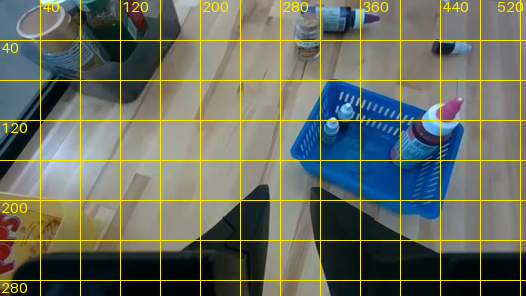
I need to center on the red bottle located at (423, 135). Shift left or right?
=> Right.
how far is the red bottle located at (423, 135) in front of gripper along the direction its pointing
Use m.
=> 0.148 m.
